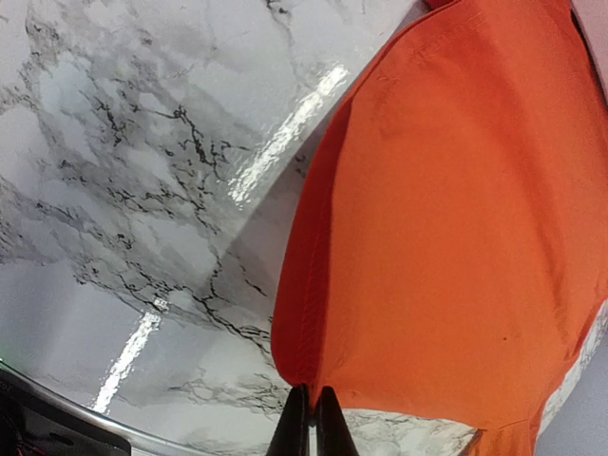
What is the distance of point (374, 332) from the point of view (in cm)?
18.3

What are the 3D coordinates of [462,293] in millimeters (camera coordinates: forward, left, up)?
(210, -109, -42)

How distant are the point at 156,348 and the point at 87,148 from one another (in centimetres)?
9.9

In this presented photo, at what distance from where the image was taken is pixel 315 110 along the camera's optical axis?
5.57 inches

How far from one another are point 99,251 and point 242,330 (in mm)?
80

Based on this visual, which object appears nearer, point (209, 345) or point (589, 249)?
point (209, 345)

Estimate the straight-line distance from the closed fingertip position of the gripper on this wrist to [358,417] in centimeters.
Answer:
14.9

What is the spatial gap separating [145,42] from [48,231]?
0.300 ft

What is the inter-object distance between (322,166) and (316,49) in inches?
2.23

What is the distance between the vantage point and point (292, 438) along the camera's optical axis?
0.210 feet

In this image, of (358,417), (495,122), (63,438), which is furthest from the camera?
(358,417)

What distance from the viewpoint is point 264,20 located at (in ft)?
0.396

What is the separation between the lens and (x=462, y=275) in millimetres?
205

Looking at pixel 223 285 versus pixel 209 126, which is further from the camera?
pixel 223 285

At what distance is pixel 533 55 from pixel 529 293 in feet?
0.710

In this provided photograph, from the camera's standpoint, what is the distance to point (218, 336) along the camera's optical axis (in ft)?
0.500

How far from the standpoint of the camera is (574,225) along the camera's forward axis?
27.2 cm

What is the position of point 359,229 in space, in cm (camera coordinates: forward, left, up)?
(16.0, -2.5, 0.3)

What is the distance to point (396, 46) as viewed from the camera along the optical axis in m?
0.144

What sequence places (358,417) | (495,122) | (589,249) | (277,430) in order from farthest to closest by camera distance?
(589,249) → (358,417) → (495,122) → (277,430)

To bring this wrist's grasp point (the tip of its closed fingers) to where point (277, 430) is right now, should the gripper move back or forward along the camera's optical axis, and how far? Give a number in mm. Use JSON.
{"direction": "back", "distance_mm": 26}

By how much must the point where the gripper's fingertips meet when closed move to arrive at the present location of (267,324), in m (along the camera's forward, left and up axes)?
(0.068, 0.023, 0.006)

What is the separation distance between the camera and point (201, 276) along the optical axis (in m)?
0.142

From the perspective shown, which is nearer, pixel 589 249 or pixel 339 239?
pixel 339 239

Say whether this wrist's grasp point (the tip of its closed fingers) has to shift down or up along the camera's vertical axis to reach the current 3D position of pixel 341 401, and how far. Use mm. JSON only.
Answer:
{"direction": "down", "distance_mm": 57}

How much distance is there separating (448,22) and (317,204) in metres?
0.137

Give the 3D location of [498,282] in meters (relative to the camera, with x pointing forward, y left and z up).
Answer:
(0.228, -0.153, -0.039)
